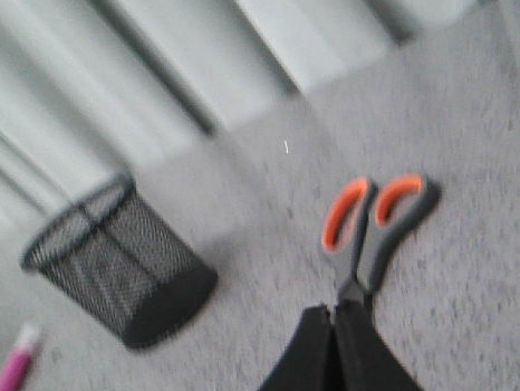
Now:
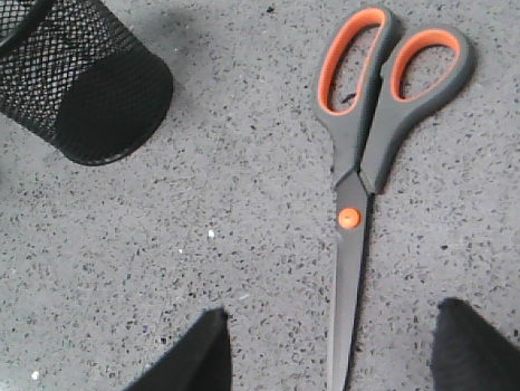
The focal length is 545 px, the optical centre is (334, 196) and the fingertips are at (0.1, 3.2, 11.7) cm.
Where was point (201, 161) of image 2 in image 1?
[235, 319]
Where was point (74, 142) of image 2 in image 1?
[136, 331]
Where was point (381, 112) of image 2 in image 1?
[369, 237]
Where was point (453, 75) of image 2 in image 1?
[419, 198]
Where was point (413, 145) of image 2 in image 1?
[400, 253]
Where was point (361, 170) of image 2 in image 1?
[358, 278]
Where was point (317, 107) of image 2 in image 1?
[323, 252]
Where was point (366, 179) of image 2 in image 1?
[362, 282]
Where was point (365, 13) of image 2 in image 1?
[353, 184]
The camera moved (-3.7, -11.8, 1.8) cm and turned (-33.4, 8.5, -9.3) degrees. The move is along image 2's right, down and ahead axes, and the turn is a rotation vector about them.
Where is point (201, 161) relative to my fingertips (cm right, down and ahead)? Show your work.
Match in image 1: (235, 319)
Lens distortion: small
Corrected for the turn = (235, 319) rotated by (33.4, -8.5, 9.3) degrees = (146, -38)
Disparity in y = -38 - 161 = -199 px
Pixels from centre = -38 - 196 = -234 px
Depth = (focal length * move down - pixels from centre * move ahead) / disparity = (545 * (-11.8) - (-234) * 1.8) / (-199) = (-6431 - (-421.2)) / (-199) = -6009.8 / (-199) = 30.2 cm
Right of the camera = (x - centre x) * depth / focal length = (201 - 334) * 30.2 / 545 = -7.4 cm
Down from the camera = (y - centre y) * depth / focal length = (161 - 196) * 30.2 / 545 = -1.9 cm
Offset = (right, down, depth) - fingertips = (-7.4, -1.9, 30.2) - (0.1, 3.2, 11.7) = (-7.5, -5.1, 18.5) cm
Would closing now pinch that exact spot? no
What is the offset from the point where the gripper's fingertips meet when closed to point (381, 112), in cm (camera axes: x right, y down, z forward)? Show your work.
Match in image 1: (369, 237)
Lens distortion: small
Corrected for the turn = (369, 237) rotated by (33.4, -8.5, 9.3) degrees = (306, -108)
Disparity in y = -108 - 112 = -220 px
Pixels from centre = -108 - 196 = -304 px
Depth = (focal length * move down - pixels from centre * move ahead) / disparity = (545 * (-11.8) - (-304) * 1.8) / (-220) = (-6431 - (-547.2)) / (-220) = -5883.8 / (-220) = 26.7 cm
Right of the camera = (x - centre x) * depth / focal length = (381 - 334) * 26.7 / 545 = 2.3 cm
Down from the camera = (y - centre y) * depth / focal length = (112 - 196) * 26.7 / 545 = -4.1 cm
Offset = (right, down, depth) - fingertips = (2.3, -4.1, 26.7) - (0.1, 3.2, 11.7) = (2.2, -7.3, 15.0) cm
Would closing now pinch that exact spot? no
